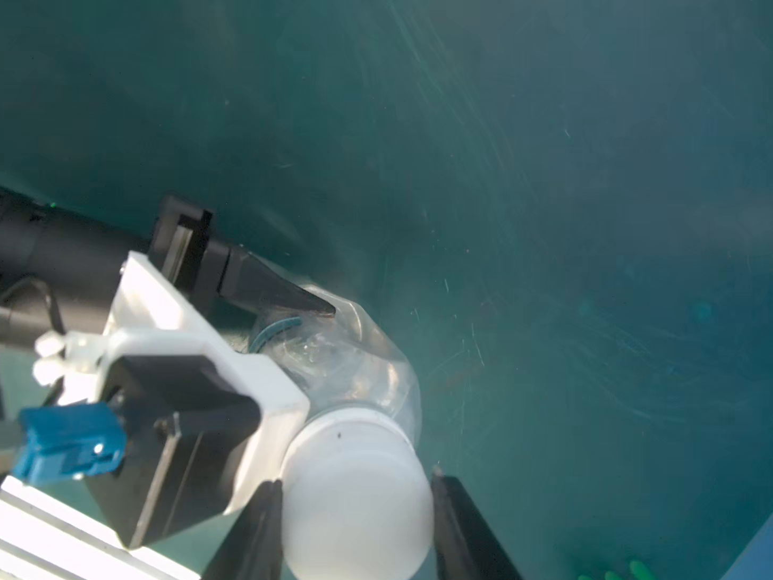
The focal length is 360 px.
Query: Determine the left-right offset of the white bottle cap at (356, 531) from the fingertips.
Result: Just about 0.1 in right.
